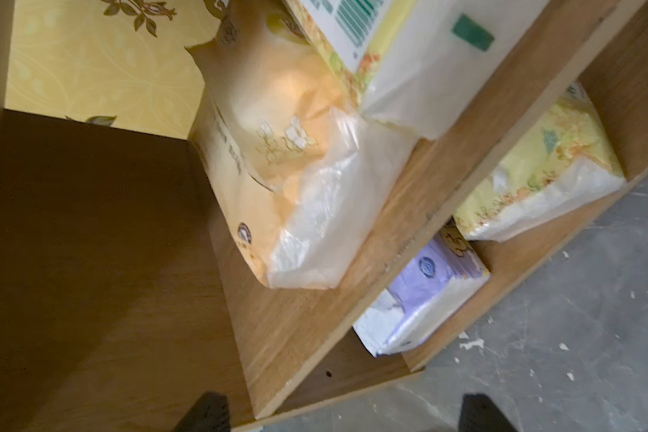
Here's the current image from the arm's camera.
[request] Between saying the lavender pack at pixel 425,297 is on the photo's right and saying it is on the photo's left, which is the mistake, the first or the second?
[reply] The second
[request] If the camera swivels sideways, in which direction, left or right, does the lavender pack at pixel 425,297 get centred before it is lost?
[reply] Right
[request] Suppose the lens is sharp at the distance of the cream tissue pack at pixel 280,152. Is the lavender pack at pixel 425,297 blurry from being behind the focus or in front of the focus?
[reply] Behind the focus
